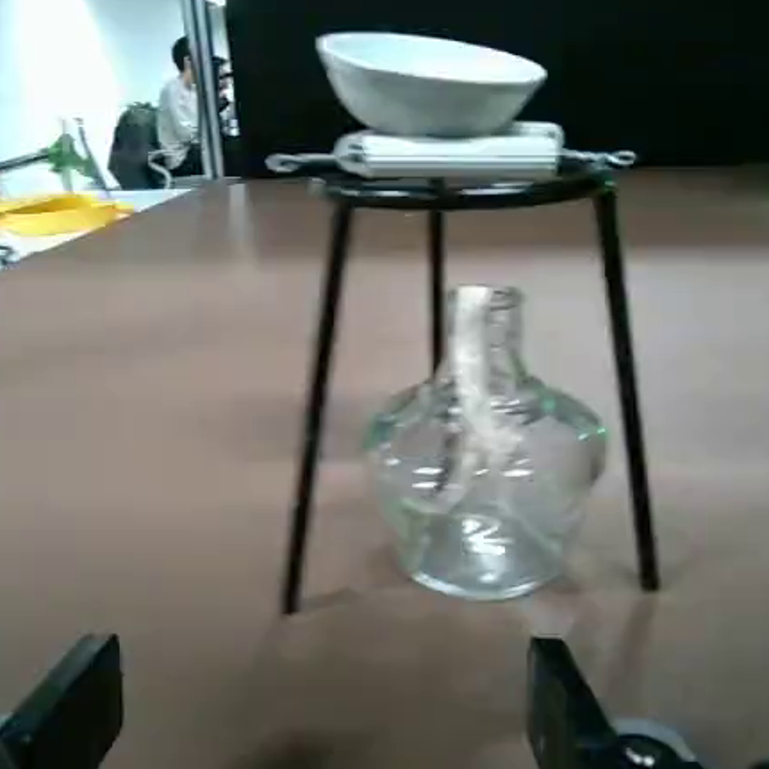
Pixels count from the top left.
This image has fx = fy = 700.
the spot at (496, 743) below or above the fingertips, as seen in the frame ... below
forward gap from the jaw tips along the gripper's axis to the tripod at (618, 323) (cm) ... 5.4
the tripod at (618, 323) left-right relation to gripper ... right
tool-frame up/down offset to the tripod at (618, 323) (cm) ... up by 7.3
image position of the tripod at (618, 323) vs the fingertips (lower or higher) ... higher
